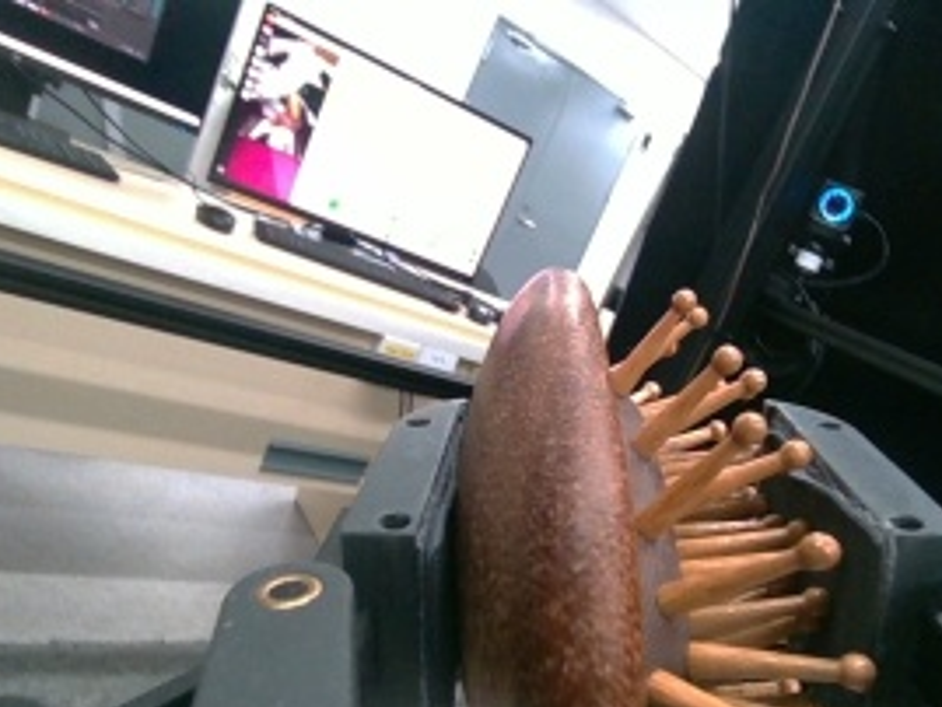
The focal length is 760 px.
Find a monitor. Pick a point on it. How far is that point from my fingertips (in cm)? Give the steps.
Where the fingertips would meet: pixel (605, 470), depth ≈ 11.4 cm
Monitor: pixel (351, 148), depth ≈ 157.6 cm
Ahead = object depth - fingertip depth = 157.6 - 11.4 = 146.2 cm
Right of the fingertips ≈ -40.3 cm
Down from the fingertips ≈ -57.3 cm
Total distance = √(ahead² + right² + down²) = √(146.2² + (-40.3)² + (-57.3)²) = 162.1 cm
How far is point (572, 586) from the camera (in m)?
0.073
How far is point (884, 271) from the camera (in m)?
1.328
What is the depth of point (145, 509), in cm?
173.9
